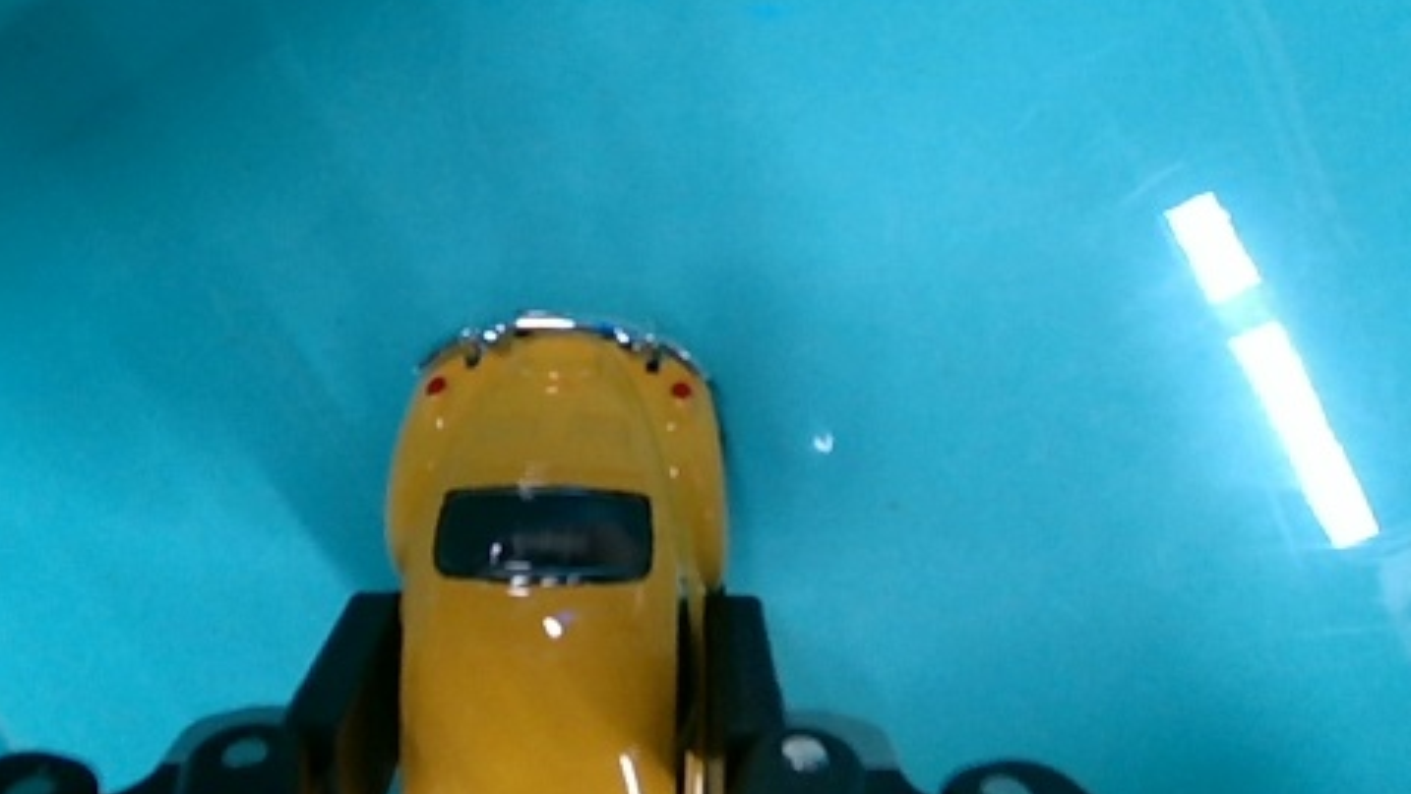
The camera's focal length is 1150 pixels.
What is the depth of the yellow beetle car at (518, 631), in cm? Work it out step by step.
Real size ≈ 3.8 cm
Edge pixels: (405, 631), (704, 631)
Apparent size = 704 - 405 = 299 px
Distance = focal length · real size / apparent size = 1150 · 3.8 / 299 = 14.6 cm
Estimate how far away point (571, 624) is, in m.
0.140
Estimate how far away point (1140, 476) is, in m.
0.156
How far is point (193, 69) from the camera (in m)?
0.162
